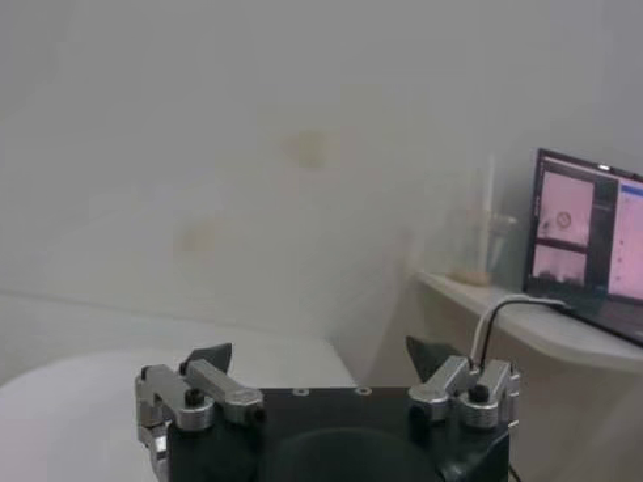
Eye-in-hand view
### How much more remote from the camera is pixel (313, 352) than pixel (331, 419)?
55.9 centimetres more distance.

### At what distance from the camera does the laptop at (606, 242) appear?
79.9 centimetres, roughly.

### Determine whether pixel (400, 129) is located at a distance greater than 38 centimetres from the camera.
yes

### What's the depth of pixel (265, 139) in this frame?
Close to 70.2 centimetres.

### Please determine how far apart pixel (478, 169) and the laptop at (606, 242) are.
Straight line: 26.5 centimetres.

